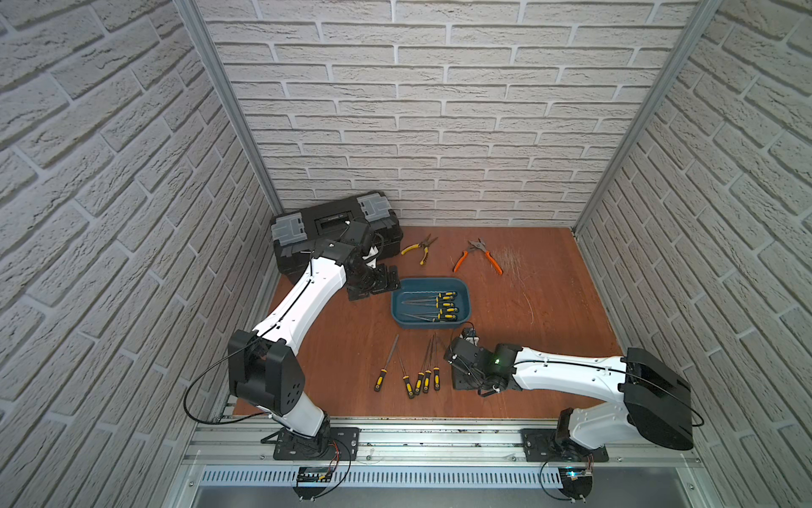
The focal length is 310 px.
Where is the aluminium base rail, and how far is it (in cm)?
(419, 455), 75.0 cm
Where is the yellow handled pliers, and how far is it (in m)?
(426, 243), 1.173 m
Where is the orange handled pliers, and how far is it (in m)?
(473, 246), 1.163 m
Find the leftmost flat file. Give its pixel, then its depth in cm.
(379, 383), 83.8 cm
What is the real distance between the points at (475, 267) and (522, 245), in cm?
22.9
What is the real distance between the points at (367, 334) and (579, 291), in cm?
72.9
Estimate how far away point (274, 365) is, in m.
0.425
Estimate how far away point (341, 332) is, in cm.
94.6
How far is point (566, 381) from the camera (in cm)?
50.3
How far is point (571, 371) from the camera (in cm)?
50.3
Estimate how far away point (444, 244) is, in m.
1.182
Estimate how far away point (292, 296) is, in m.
0.503
